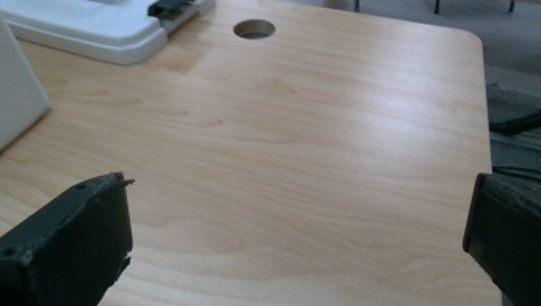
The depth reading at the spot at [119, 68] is 347mm.
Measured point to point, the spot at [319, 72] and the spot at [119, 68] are 202mm apart.
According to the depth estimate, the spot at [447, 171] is 255mm from the camera.
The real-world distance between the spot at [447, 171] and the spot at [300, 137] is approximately 115mm.
